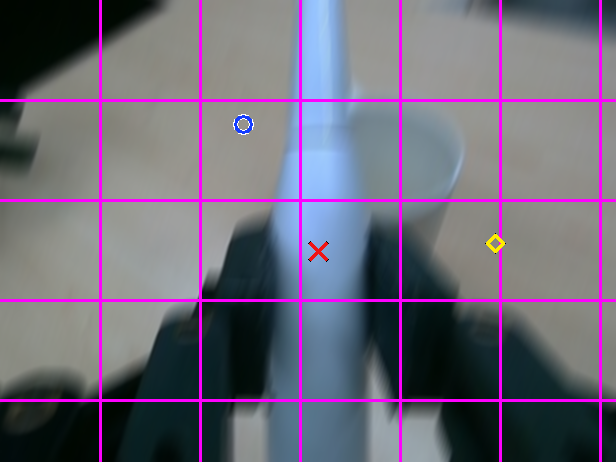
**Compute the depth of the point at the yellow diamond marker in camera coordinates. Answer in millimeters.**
277 mm

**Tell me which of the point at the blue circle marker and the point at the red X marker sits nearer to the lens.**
the point at the red X marker

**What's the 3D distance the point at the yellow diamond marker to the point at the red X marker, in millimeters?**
221 mm

